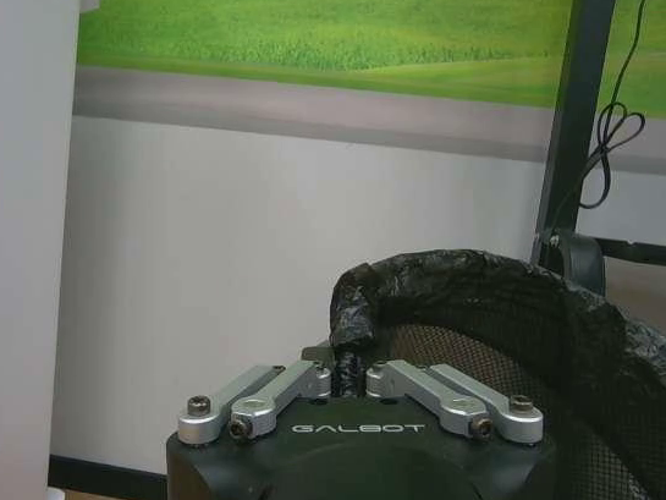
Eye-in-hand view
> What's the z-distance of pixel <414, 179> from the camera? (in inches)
31.0 in
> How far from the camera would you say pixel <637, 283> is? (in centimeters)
77.8 cm
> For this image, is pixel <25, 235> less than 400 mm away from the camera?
no
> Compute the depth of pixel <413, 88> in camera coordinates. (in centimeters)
77.3 cm
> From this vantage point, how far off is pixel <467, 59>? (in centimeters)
76.3 cm
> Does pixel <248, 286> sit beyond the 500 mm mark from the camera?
yes
